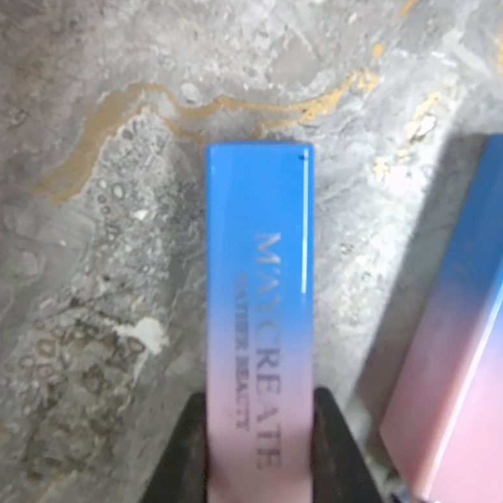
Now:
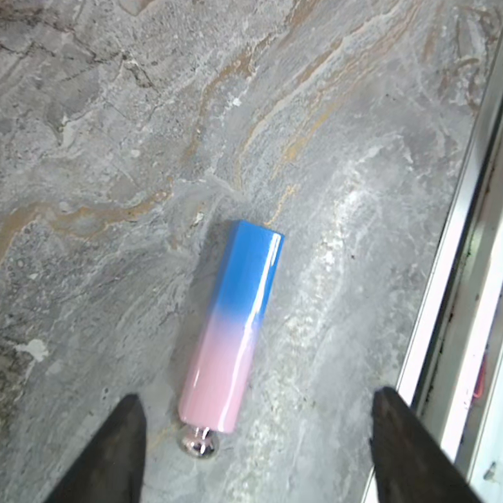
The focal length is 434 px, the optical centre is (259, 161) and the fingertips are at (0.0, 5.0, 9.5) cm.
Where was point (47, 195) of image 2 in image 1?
[160, 70]
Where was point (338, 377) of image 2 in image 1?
out of view
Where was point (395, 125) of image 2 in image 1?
out of view
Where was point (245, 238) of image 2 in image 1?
out of view
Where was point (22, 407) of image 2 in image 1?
[130, 420]
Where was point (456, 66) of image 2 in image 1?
out of view
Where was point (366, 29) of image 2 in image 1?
out of view
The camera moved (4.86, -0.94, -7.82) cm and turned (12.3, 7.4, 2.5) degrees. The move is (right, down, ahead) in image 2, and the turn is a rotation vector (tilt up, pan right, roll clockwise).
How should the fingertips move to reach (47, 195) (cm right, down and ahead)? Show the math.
Same point in image 1: (160, 70)
Lens distortion: small
Corrected for the turn = (160, 70) rotated by (-12.3, -7.4, -2.5) degrees = (100, 169)
Parallax in x = 100 − 47 = 53 px
Pixels from centre = 100 − 259 = -159 px
Depth = (focal length × move right − pixels from centre × move ahead) / parallax = (434 × 4.86 − (-159) × (-7.82)) / 53 = (2109.24 − 1243.38) / 53 = 865.86 / 53 = 16.3 cm
Right of the camera = (x − centre x) × depth / focal length = (47 − 259) × 16.3 / 434 = -8.0 cm
Down from the camera = (y − centre y) × depth / focal length = (195 − 161) × 16.3 / 434 = 1.3 cm
From the fingertips = (right, down, depth) − fingertips = (-8.0, 1.3, 16.3) − (0.0, 5.0, 9.5) = (-8.0, -3.7, 6.8) cm
Between the fingers? no
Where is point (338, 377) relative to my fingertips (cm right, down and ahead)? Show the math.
Same point in image 1: out of view, so can't triangulate
Estimated depth ≈ 18.1 cm
Right of the camera ≈ 3.3 cm
Down from the camera ≈ 8.4 cm
From the fingertips = (right, down, depth) − fingertips = (3.3, 8.4, 18.1) − (0.0, 5.0, 9.5) = (3.3, 3.4, 8.6) cm
Between the fingers? no
